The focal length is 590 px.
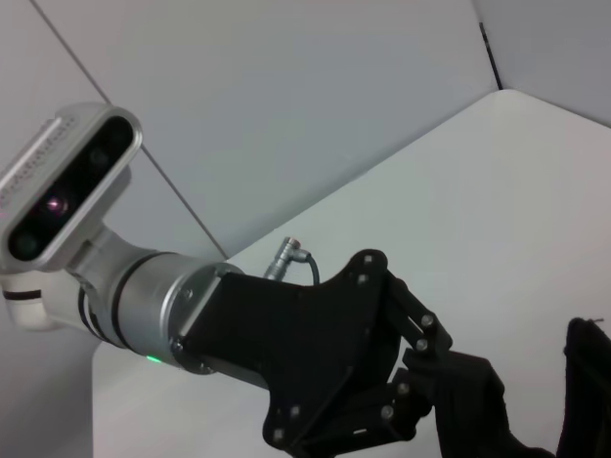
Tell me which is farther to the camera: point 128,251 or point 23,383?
point 23,383

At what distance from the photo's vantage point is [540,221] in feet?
1.756

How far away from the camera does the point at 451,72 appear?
0.734 meters

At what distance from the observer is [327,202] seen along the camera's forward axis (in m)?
0.720

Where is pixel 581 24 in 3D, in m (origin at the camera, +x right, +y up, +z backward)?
(0.257, 0.191, -0.555)

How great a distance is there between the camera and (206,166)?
2.276 ft

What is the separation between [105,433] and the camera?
595 mm

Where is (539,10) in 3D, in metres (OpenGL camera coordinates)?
(0.236, 0.221, -0.602)

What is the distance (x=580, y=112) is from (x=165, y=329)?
549 mm

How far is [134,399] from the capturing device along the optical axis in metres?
0.612

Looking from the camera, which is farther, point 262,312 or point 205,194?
point 205,194

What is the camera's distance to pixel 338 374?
0.611ft

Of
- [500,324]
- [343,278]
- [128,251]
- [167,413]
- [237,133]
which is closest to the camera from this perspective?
[343,278]

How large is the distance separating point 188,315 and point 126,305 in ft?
0.106

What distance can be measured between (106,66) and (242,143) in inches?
6.58

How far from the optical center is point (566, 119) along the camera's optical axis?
2.073 ft

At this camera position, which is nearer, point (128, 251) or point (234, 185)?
point (128, 251)

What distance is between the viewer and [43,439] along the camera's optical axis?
2.638 ft

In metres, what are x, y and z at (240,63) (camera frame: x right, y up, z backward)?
(-0.072, 0.181, -0.651)

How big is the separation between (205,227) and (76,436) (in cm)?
35.2

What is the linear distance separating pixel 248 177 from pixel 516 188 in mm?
308

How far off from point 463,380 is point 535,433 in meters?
0.275

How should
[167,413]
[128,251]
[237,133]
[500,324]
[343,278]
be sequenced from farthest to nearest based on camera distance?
[237,133], [167,413], [500,324], [128,251], [343,278]
